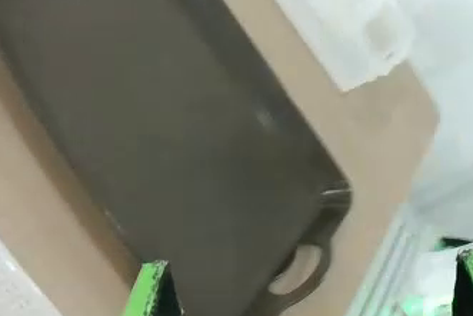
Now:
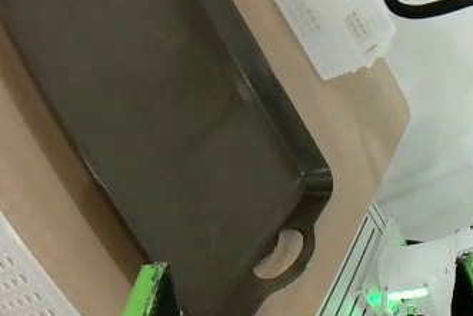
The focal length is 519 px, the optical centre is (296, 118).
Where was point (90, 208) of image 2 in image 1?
[100, 234]
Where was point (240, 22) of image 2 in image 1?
[247, 43]
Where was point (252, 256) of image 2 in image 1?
[267, 273]
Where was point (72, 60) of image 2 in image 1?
[77, 96]
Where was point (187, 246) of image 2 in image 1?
[199, 266]
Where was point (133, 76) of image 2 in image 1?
[140, 106]
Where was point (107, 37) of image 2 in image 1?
[112, 71]
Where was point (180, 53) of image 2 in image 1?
[188, 79]
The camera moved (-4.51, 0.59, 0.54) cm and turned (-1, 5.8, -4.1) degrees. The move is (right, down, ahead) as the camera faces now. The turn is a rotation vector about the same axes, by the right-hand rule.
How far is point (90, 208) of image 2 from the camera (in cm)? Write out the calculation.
Match in image 1: (100, 234)
Lens distortion: too large to triangulate
Depth ≈ 35.7 cm
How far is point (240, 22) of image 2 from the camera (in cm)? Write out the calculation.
Match in image 1: (247, 43)
Lens distortion: small
Corrected for the turn = (247, 43) rotated by (1, -5.8, 4.1) degrees = (199, 27)
Disparity in x = 199 − 240 = -41 px
Pixels from centre = 199 − 296 = -97 px
Depth = (focal length × move right − pixels from centre × move ahead) / disparity = (519 × (-4.51) − (-97) × 0.54) / (-41) = (-2340.69 − (-52.38)) / (-41) = -2288.31 / (-41) = 55.8 cm
